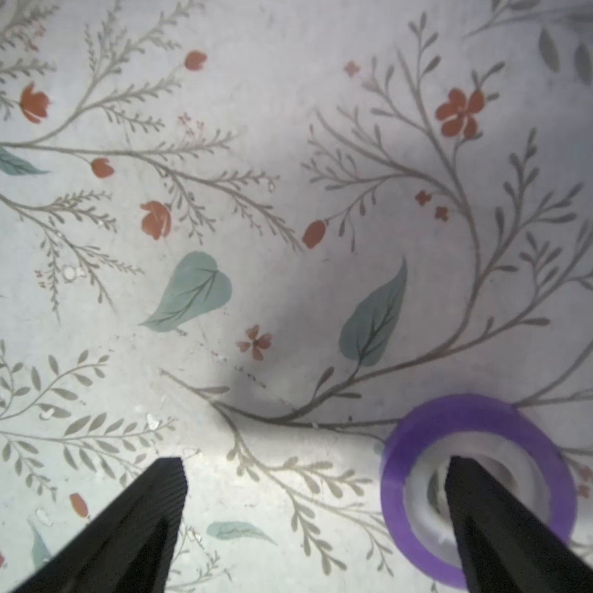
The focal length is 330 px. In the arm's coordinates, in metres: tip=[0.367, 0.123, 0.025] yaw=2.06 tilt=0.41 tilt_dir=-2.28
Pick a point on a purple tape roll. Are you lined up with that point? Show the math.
Purple tape roll: pixel (464, 412)
Spot straight below the gripper: (323, 451)
Error right in the image: about 0.042 m
Error up in the image: about 0.016 m
Image right, in the arm's axes = (cos(yaw), sin(yaw)) = (cos(2.06), sin(2.06)) = (-0.470, 0.883)
Image up, in the arm's axes = (-sin(yaw), cos(yaw)) = (-0.883, -0.470)
Move = error right * image right + error up * image up = 0.042 * (-0.470, 0.883) + 0.016 * (-0.883, -0.470) = (-0.034, 0.030) m
Goal = tip + move = (0.367, 0.123) + (-0.034, 0.030) = (0.333, 0.153) m
Length of the move = sqrt((-0.034)^2 + 0.030^2) = 0.045 m
Lined up (within 0.02 m)? 0.045 >= 0.02, so no
